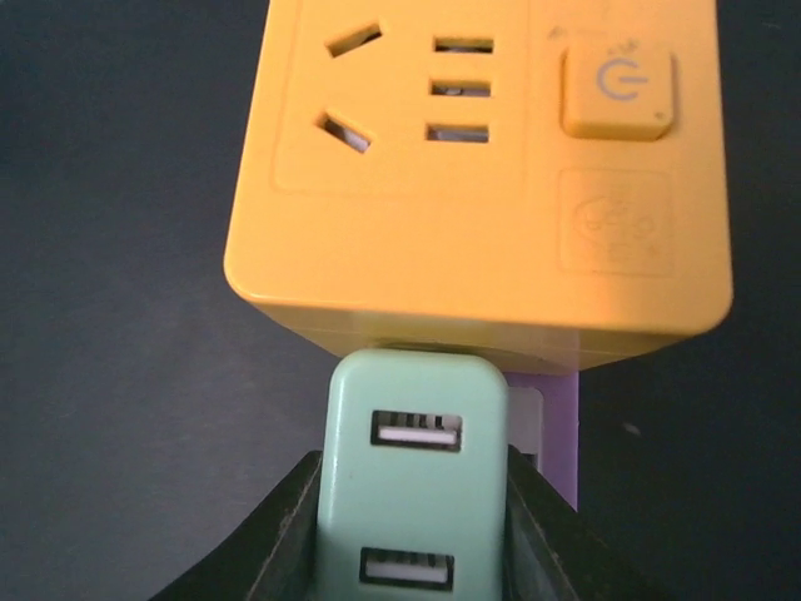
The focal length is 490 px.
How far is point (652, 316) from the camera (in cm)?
5.4
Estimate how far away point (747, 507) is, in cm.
12.4
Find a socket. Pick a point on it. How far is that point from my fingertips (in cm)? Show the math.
Where the fingertips would meet: at (409, 472), depth: about 9.6 cm
Socket: at (484, 178), depth: about 5.9 cm
Ahead = object depth - fingertip depth = 5.9 - 9.6 = -3.7 cm
Right of the fingertips: about 0.8 cm
Down from the fingertips: about -4.8 cm
Straight-line distance = sqrt(ahead^2 + right^2 + down^2) = sqrt((-3.7)^2 + 0.8^2 + (-4.8)^2) = 6.1 cm
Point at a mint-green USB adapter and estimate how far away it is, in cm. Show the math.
Location: (413, 482)
Opposite edges: (322, 473), (504, 482)
Size in the image = sqrt((504 - 322)^2 + (482 - 473)^2) = 182 px
Physical size: about 2.5 cm
Depth = focal length * physical size / size in the image = 490 * 2.5 / 182 = 6.7 cm
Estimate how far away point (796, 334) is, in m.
0.131
